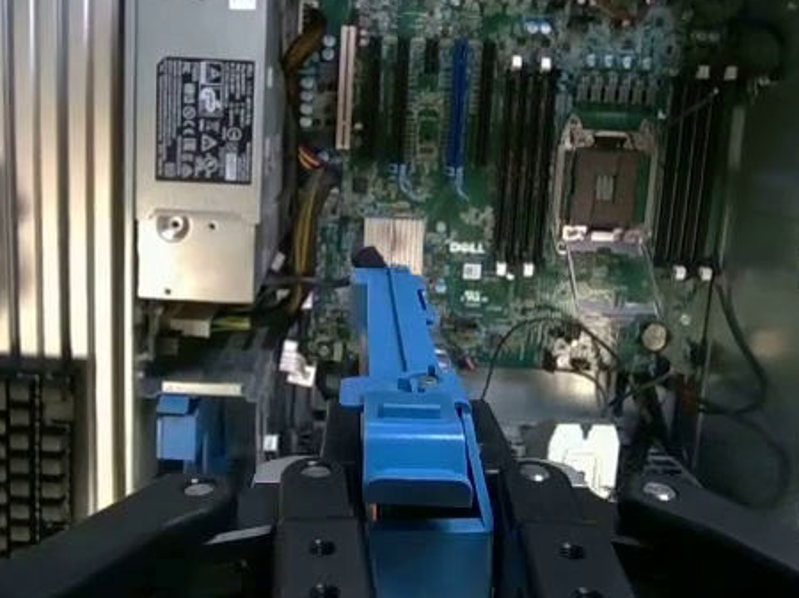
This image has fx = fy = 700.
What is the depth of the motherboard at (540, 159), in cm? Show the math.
Physical size ≈ 30.6 cm
Opposite edges: (315, 151), (721, 167)
Apparent size = √((721 - 315)² + (167 - 151)²) = 406 px
Depth = focal length · physical size / apparent size = 700 · 30.6 / 406 = 52.8 cm
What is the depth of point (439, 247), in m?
0.530
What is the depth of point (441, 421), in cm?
12.1
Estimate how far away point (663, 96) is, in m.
0.516
